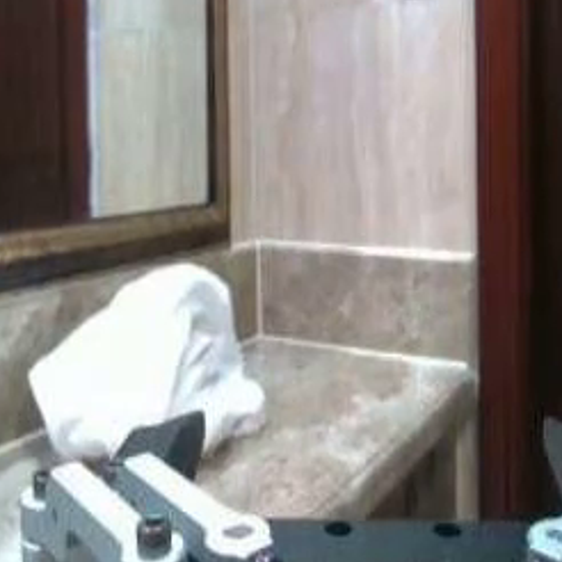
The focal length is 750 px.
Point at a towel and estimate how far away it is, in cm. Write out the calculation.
Pixel: (147, 362)
Opposite edges: (39, 408), (239, 342)
Apparent size = √((239 - 39)² + (408 - 342)²) = 211 px
Real size ≈ 22.5 cm
Depth = focal length · real size / apparent size = 750 · 22.5 / 211 = 80.0 cm
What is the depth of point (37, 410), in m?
0.839
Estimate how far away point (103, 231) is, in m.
0.916
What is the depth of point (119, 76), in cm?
137.7
